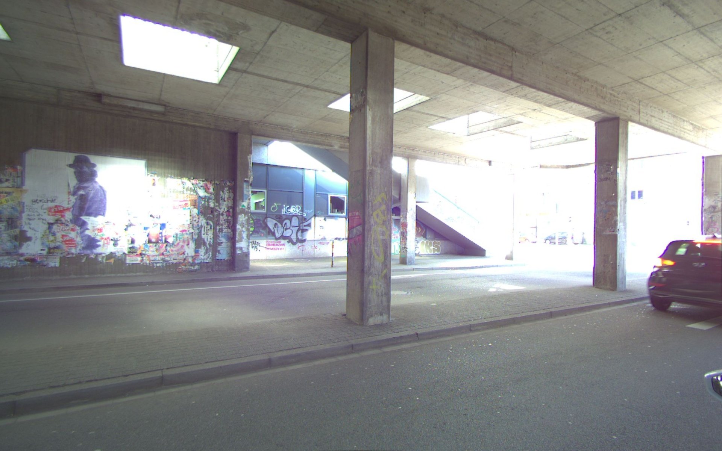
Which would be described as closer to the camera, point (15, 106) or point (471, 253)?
point (15, 106)

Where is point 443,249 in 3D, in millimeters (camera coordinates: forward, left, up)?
(22044, -4716, -1237)

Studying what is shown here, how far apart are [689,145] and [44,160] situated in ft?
62.1

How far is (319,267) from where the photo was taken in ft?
43.9

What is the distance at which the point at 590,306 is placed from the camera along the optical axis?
7.12m

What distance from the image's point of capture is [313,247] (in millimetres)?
17652

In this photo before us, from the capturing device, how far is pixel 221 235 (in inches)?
480

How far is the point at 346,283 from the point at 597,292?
602 cm

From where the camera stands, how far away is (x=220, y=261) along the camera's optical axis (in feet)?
39.9

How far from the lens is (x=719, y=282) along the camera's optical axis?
6004mm

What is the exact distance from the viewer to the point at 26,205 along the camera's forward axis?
31.7 feet

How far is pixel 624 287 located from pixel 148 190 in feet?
43.1

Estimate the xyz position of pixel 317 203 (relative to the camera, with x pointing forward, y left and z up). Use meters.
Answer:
(17.74, 2.24, 1.12)

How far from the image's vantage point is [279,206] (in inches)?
658

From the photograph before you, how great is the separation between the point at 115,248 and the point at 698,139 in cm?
1808

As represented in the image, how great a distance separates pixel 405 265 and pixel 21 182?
11939 mm

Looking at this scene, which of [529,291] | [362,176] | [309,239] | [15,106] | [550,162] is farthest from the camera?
[550,162]

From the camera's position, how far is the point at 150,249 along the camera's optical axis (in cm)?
1112

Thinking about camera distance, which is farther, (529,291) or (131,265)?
(131,265)

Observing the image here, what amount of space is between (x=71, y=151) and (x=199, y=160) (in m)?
3.21

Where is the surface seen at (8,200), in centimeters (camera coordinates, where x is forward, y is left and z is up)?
(947, 910, 70)

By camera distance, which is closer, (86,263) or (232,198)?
(86,263)

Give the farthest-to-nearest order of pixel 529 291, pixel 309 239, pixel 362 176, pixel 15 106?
pixel 309 239
pixel 15 106
pixel 529 291
pixel 362 176
